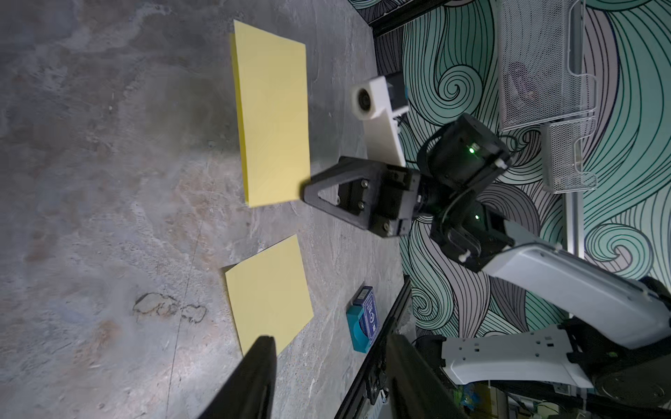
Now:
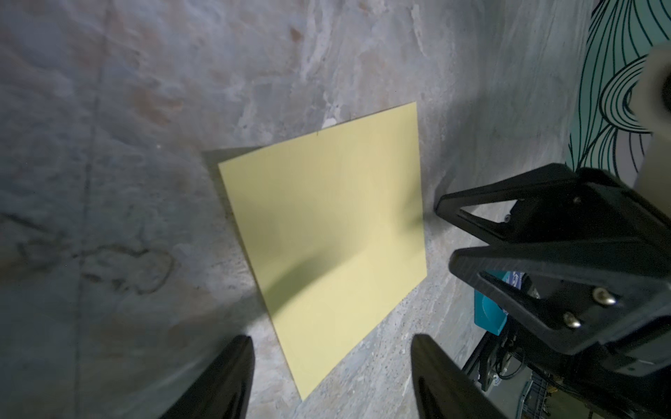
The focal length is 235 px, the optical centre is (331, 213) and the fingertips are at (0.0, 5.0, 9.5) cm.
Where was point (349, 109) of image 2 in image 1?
[267, 243]
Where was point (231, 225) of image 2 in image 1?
[225, 294]
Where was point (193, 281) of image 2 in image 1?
[211, 318]
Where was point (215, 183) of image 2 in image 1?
[221, 279]
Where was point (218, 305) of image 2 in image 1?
[218, 329]
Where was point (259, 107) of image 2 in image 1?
[236, 250]
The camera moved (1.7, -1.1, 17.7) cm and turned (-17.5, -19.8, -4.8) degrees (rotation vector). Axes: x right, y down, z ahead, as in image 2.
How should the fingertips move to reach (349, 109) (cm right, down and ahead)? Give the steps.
Same point in image 1: (267, 243)
Lens distortion: small, but non-square pixels can throw off triangulation
Depth ≈ 11.0 cm
Right of the camera ≈ 0.8 cm
Down from the camera ≈ -4.6 cm
Offset = (right, down, depth) − fingertips = (0.8, -4.6, 11.0) − (0.0, 5.0, 9.5) = (0.8, -9.6, 1.5) cm
Between the fingers? no
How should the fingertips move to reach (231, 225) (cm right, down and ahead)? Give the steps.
Same point in image 1: (225, 294)
Lens distortion: small
Corrected for the turn = (225, 294) rotated by (17.5, 19.8, 4.8) degrees = (313, 210)
Parallax in x = 313 − 231 = 82 px
Pixels from centre = 313 − 331 = -18 px
Depth = (focal length × move right − pixels from centre × move ahead) / parallax = (235 × 1.7 − (-18) × 17.7) / 82 = (399.5 − (-318.6)) / 82 = 718.1 / 82 = 8.8 cm
Right of the camera = (x − centre x) × depth / focal length = (231 − 331) × 8.8 / 235 = -3.7 cm
Down from the camera = (y − centre y) × depth / focal length = (225 − 213) × 8.8 / 235 = 0.4 cm
Offset = (right, down, depth) − fingertips = (-3.7, 0.4, 8.8) − (0.0, 5.0, 9.5) = (-3.7, -4.6, -0.7) cm
Between the fingers? no
